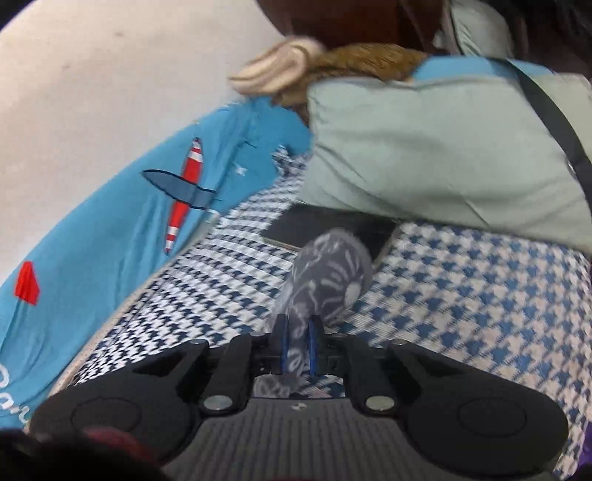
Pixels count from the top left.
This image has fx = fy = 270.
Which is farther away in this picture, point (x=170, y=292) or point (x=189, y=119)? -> Point (x=189, y=119).
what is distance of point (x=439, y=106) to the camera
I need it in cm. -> About 26.4 centimetres.
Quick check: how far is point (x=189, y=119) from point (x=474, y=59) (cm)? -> About 51.6 centimetres.
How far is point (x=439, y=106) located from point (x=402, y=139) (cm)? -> About 7.1 centimetres.
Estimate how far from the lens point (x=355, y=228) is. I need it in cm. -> About 30.6 centimetres.
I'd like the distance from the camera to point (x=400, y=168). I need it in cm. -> About 27.9 centimetres.
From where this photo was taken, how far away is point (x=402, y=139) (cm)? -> About 28.1 centimetres.
